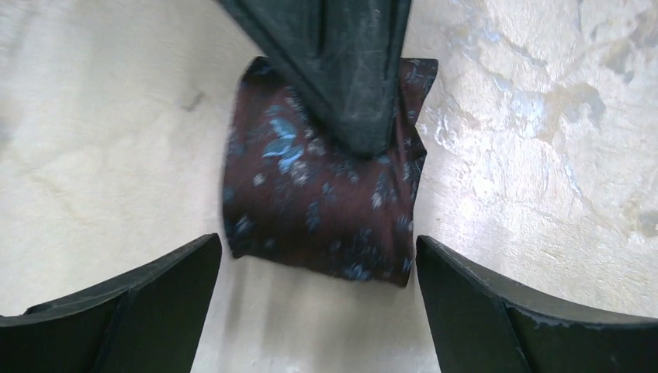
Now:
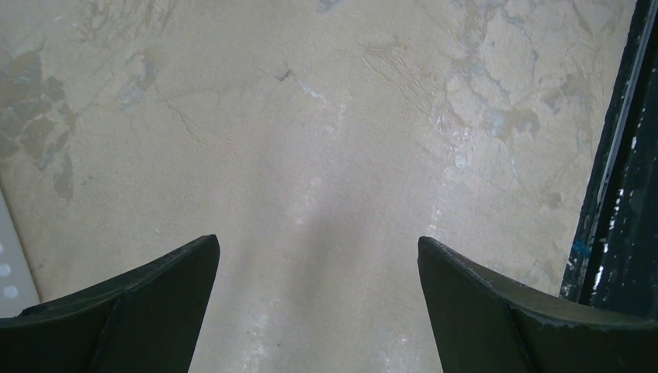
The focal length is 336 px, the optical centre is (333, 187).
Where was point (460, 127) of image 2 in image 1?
[475, 132]
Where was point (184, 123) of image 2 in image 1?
[60, 200]
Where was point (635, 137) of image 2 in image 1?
out of view
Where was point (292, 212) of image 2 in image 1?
[233, 310]
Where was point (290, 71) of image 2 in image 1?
[202, 95]
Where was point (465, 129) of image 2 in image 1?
[484, 133]
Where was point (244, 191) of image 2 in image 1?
hidden
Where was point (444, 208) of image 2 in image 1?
hidden
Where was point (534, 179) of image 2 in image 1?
[609, 195]
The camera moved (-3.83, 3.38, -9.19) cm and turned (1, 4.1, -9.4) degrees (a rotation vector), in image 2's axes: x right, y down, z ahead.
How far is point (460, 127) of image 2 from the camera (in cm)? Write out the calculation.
Match in image 1: (475, 132)
Lens distortion: small
Corrected for the turn = (475, 132) rotated by (-1, -4.1, 9.4) degrees = (454, 161)
Shift in y = 161 - 127 = 34 px
Pixels from centre = 161 - 187 = -26 px
Depth = (focal length * move down - pixels from centre * move ahead) / shift = (336 * 3.38 - (-26) * (-9.19)) / 34 = (1135.68 - 238.94) / 34 = 896.74 / 34 = 26.4 cm
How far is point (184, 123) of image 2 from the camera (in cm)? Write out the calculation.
Match in image 1: (60, 200)
Lens distortion: small
Corrected for the turn = (60, 200) rotated by (-1, -4.1, 9.4) degrees = (19, 157)
Shift in x = 19 - 184 = -165 px
Pixels from centre = 19 - 333 = -314 px
Depth = (focal length * move right - pixels from centre * move ahead) / shift = (336 * (-3.83) - (-314) * (-9.19)) / (-165) = (-1286.88 - 2885.66) / (-165) = -4172.54 / (-165) = 25.3 cm
